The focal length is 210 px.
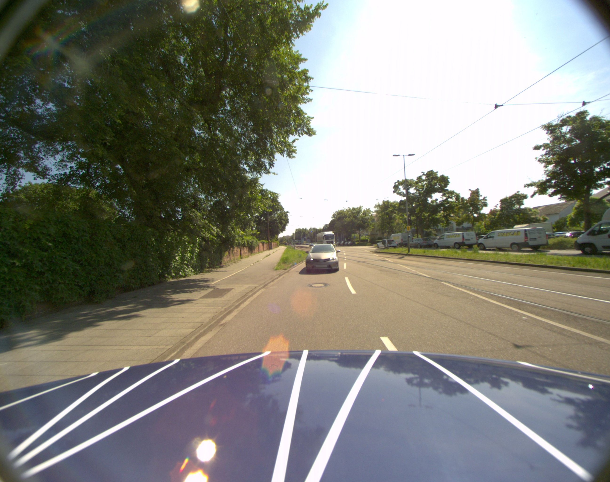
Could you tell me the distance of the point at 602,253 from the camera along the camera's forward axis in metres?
14.1

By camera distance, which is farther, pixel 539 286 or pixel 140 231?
pixel 140 231

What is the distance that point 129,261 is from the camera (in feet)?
22.7

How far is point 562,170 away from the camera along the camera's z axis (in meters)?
15.5

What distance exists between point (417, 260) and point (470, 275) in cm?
665

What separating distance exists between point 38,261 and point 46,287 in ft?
1.95

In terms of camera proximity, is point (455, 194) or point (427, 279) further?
point (455, 194)

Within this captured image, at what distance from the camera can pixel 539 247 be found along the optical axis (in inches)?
677

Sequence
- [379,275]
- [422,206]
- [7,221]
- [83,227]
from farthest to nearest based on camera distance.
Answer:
[422,206], [379,275], [83,227], [7,221]

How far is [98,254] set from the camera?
233 inches

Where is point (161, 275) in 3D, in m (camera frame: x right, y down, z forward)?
(-5.73, 1.26, 8.47)

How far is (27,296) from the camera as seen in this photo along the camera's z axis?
14.1 feet

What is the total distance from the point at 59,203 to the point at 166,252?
10.6 meters

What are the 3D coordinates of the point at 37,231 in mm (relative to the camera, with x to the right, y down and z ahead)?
(-5659, -244, 4511)

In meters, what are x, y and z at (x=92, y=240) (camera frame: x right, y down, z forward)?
(-5.75, -0.07, 5.75)

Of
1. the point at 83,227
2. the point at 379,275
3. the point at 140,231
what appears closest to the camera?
the point at 83,227

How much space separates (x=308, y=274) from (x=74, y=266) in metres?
8.39

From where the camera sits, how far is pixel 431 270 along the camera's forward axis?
1087 centimetres

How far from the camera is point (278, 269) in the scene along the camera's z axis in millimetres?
12481

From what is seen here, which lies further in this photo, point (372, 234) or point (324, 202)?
point (372, 234)

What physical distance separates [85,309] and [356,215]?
63250mm

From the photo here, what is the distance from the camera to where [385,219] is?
4599 centimetres

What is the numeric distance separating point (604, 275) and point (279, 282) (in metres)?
11.4
